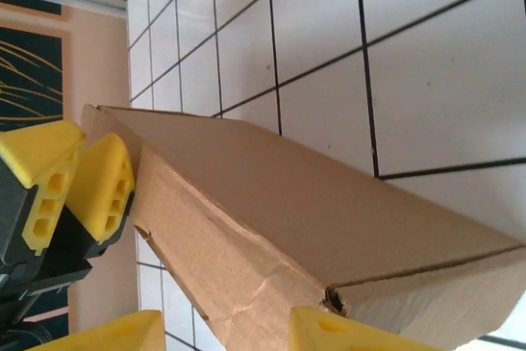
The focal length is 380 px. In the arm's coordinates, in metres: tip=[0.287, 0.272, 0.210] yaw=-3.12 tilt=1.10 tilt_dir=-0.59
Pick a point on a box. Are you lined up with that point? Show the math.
Box: pixel (295, 213)
Where the gripper would land if lowered straight down: (378, 297)
Error right in the image ≈ -0.048 m
Error up in the image ≈ 0.028 m
Image right, in the arm's axes = (cos(yaw), sin(yaw)) = (cos(-3.12), sin(-3.12)) = (-1.000, -0.022)
Image up, in the arm's axes = (-sin(yaw), cos(yaw)) = (0.022, -1.000)
Move = error right × image right + error up × image up = -0.048 × (-1.000, -0.022) + 0.028 × (0.022, -1.000) = (0.049, -0.027) m
Target = tip + move = (0.287, 0.272) + (0.049, -0.027) = (0.336, 0.245) m
Distance to move = √(0.049² + (-0.027)²) = 0.056 m
Lined up (within 0.02 m)? 0.056 ≥ 0.02, so no
